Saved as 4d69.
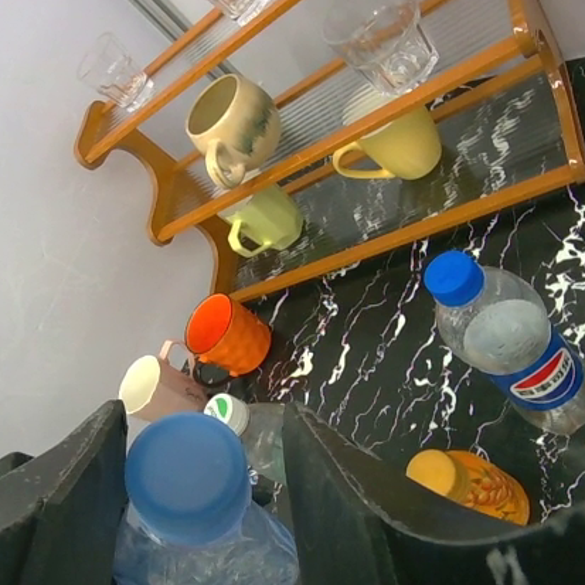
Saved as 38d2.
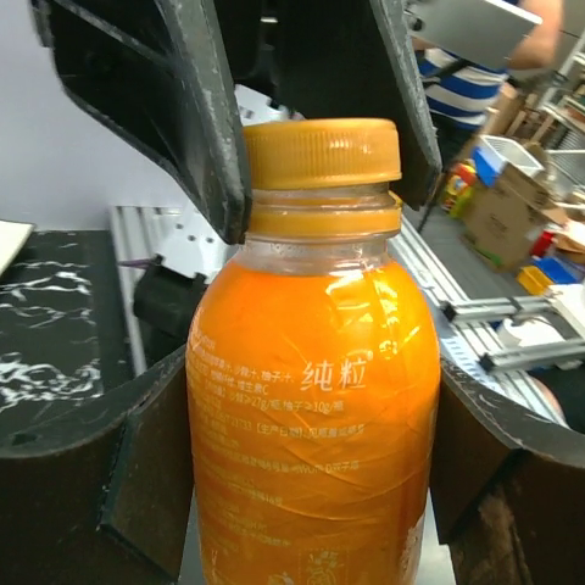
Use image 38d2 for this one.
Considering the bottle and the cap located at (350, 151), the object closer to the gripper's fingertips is the bottle.
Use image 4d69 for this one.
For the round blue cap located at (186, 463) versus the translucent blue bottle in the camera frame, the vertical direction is up.
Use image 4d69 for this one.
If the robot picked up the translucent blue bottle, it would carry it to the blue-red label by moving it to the right in the frame.
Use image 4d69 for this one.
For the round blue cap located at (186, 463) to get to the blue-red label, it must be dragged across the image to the right.
